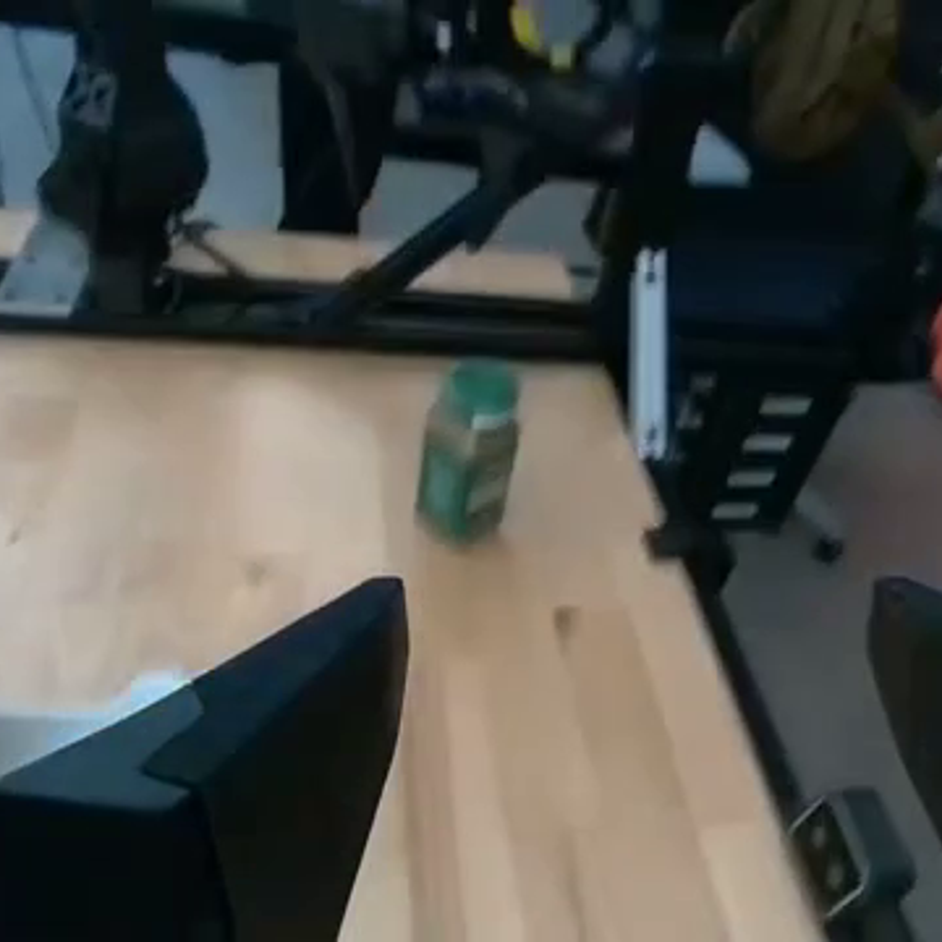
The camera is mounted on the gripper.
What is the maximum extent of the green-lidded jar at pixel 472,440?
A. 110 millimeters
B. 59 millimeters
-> A
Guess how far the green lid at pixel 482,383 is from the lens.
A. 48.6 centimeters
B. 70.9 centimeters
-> A
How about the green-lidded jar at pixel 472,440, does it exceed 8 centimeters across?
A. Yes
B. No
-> B
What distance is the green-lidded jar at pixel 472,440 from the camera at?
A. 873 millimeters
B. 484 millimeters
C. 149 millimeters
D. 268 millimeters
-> B
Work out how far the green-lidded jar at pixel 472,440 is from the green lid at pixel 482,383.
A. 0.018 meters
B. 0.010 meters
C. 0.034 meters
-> C
